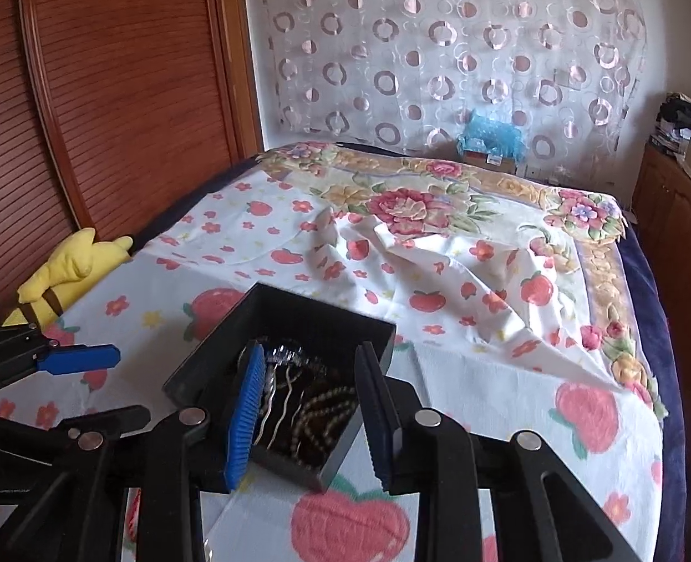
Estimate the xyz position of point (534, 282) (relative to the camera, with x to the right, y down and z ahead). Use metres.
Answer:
(0.377, 0.007, 0.608)

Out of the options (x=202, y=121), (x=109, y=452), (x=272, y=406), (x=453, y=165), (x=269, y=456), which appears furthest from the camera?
(x=453, y=165)

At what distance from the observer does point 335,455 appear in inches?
7.44

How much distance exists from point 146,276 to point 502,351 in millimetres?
545

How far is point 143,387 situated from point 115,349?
9.7 cm

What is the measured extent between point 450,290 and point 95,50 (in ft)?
3.484

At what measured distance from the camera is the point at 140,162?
83.5 cm

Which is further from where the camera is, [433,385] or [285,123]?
[285,123]

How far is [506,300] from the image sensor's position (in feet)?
2.184

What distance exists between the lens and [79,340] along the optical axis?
299 millimetres

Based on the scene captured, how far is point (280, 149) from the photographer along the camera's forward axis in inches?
51.30

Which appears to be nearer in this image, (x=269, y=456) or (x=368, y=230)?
(x=269, y=456)

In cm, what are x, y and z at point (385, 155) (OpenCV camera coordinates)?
(16.6, -49.9, 130.2)

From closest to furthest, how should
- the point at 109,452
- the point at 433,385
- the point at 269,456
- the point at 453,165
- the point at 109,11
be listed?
the point at 109,452 → the point at 269,456 → the point at 433,385 → the point at 109,11 → the point at 453,165

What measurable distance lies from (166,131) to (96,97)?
0.942 feet

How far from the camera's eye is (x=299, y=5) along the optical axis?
1504 mm

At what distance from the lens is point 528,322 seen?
56.9cm

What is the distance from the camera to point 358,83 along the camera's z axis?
174.6 cm

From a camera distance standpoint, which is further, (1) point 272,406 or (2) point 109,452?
(1) point 272,406

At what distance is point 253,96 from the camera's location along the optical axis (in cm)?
194.2

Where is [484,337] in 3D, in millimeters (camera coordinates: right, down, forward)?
(252, 101, 574)

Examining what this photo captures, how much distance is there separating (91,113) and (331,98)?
152.2 cm

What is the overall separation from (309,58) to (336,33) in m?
0.241
